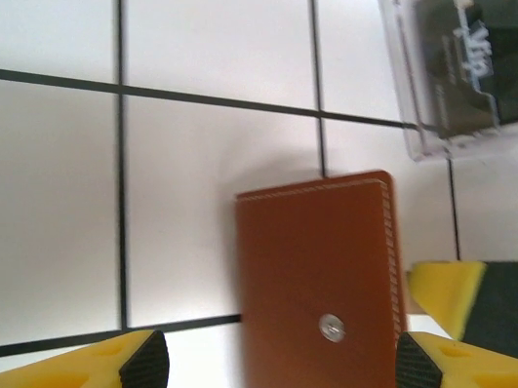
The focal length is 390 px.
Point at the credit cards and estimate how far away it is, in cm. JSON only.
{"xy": [473, 51], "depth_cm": 21.8}
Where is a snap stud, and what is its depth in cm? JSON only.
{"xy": [332, 328], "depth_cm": 13.4}
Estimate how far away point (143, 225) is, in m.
0.159
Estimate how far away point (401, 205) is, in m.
0.227
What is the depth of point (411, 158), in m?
0.234
